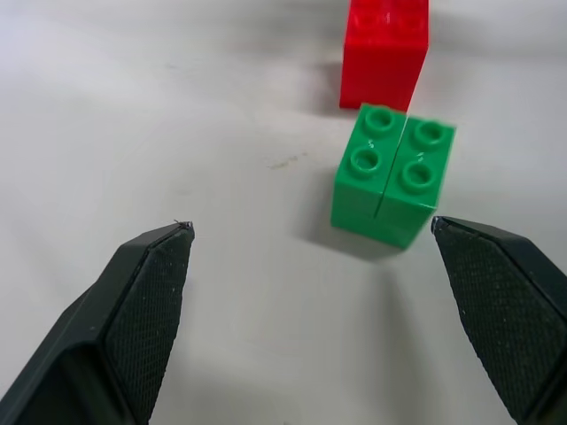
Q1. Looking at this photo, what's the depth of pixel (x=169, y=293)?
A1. approximately 8.2 cm

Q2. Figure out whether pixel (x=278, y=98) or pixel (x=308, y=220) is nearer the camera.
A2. pixel (x=308, y=220)

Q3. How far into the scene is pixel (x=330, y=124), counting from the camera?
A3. approximately 15.8 cm

